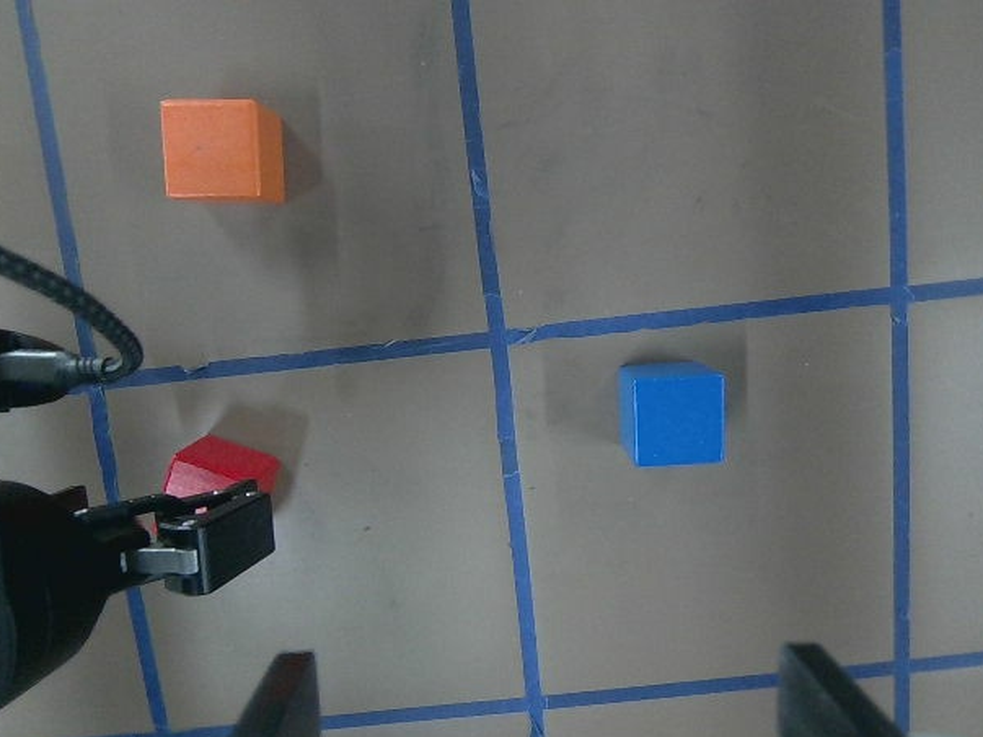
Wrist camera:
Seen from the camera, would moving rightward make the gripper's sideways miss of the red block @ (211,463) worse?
Yes.
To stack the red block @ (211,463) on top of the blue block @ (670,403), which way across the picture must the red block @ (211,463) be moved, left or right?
Right.
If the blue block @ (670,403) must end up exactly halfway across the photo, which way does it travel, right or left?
Left.
